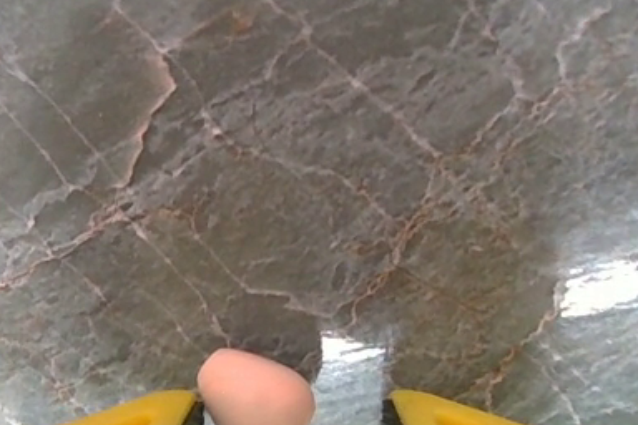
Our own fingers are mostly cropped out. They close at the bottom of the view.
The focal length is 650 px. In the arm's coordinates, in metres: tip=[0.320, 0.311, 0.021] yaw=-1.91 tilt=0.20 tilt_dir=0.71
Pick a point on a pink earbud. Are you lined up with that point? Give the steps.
Pink earbud: pixel (251, 414)
Where the gripper would land: (293, 419)
Gap right in the image ≈ -0.006 m
Gap up in the image ≈ 0.003 m
Image right, in the arm's axes = (cos(yaw), sin(yaw)) = (cos(-1.91), sin(-1.91)) = (-0.333, -0.943)
Image up, in the arm's axes = (-sin(yaw), cos(yaw)) = (0.943, -0.333)
Move = gap right · image right + gap up · image up = -0.006 · (-0.333, -0.943) + 0.003 · (0.943, -0.333) = (0.005, 0.005) m
Goal = tip + move = (0.320, 0.311) + (0.005, 0.005) = (0.325, 0.316) m
Length of the move = √(0.005² + 0.005²) = 0.007 m
Lined up (within 0.02 m)? 0.007 < 0.02, so yes
